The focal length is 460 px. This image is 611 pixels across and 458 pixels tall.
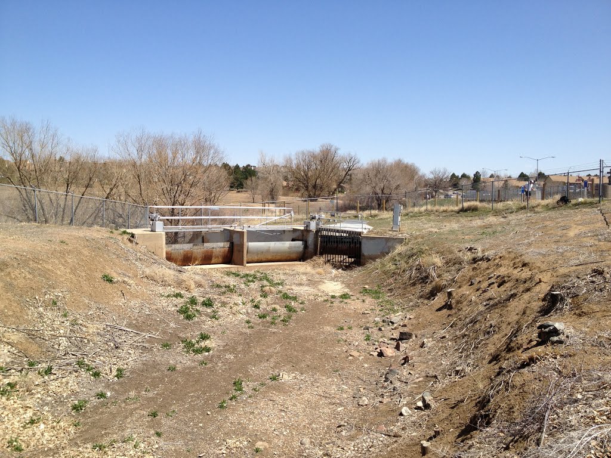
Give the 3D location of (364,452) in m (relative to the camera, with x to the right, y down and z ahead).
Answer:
(0.85, 3.22, 6.64)

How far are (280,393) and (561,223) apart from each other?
45.6 feet

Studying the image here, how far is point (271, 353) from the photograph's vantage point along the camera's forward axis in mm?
11102

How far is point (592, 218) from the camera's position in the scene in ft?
56.6

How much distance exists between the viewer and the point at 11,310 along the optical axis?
8992 millimetres

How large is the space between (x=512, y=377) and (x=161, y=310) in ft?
30.4

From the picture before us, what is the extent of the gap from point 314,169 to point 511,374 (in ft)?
171

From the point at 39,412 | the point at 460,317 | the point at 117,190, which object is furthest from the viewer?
the point at 117,190

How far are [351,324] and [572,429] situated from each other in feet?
29.7

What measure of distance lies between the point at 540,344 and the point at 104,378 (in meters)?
7.67

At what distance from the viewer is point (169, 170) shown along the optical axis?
29391mm

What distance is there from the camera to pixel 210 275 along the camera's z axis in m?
18.6

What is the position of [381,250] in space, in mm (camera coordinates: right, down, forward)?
(3616, 1007, 21953)

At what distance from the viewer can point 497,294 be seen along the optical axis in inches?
456

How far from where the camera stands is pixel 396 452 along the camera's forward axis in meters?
6.34

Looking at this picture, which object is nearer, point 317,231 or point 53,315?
point 53,315

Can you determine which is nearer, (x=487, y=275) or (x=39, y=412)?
(x=39, y=412)

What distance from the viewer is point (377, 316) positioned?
47.5 ft

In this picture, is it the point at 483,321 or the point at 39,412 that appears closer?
the point at 39,412

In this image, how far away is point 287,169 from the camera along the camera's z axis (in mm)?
59781

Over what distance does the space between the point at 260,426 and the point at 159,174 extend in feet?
79.4

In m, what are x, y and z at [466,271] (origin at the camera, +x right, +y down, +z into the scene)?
(5.18, 1.37, 14.81)

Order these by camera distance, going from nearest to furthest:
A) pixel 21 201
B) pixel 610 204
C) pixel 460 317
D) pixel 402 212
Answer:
pixel 460 317 → pixel 21 201 → pixel 610 204 → pixel 402 212
